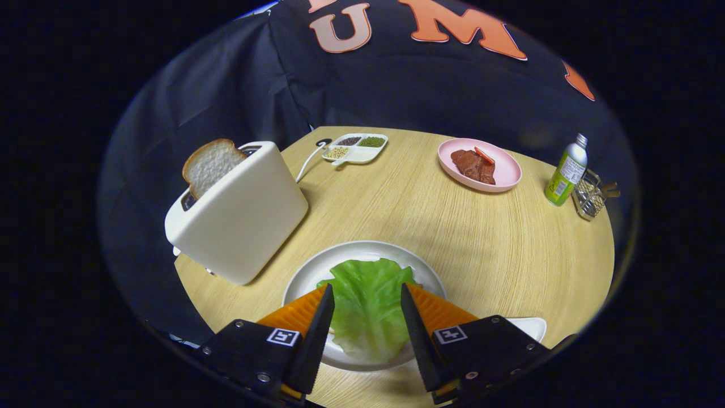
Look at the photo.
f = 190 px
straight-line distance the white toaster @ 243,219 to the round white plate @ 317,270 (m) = 0.13
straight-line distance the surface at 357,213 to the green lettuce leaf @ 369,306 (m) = 0.19
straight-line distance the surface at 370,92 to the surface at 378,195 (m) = 0.58
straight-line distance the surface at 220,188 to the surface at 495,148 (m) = 0.57
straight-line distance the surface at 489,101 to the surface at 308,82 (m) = 0.84
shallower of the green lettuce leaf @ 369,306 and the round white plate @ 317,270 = green lettuce leaf
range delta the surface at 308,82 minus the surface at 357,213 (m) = 0.38
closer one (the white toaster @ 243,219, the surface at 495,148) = white toaster @ 243,219
